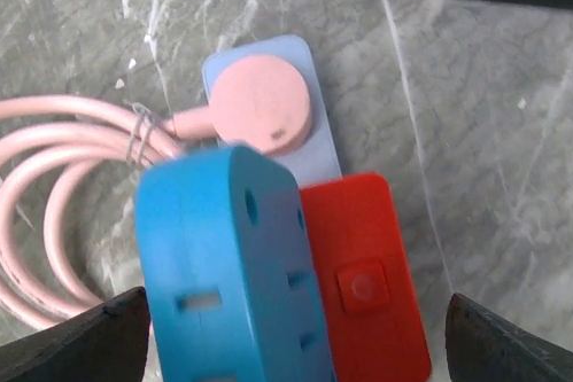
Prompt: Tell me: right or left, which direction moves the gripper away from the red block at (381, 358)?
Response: left

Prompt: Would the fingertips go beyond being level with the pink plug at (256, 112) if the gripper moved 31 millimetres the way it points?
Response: no

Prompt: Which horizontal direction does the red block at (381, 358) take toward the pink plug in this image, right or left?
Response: left

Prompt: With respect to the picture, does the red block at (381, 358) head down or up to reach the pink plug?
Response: up

